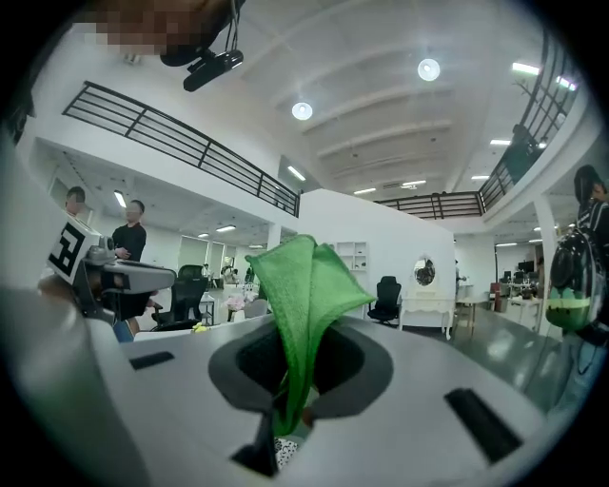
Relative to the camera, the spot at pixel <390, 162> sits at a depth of 5.04 m.
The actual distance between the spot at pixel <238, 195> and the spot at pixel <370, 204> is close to 2.98 m.
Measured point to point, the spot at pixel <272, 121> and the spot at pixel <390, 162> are 4.83 m apart.
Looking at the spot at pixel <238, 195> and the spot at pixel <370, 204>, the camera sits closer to the spot at pixel <238, 195>.
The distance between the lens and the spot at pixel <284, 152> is 4.08 m.
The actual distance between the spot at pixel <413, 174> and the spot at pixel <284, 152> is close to 5.96 m.
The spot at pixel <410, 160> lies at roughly 4.75 m from the camera.
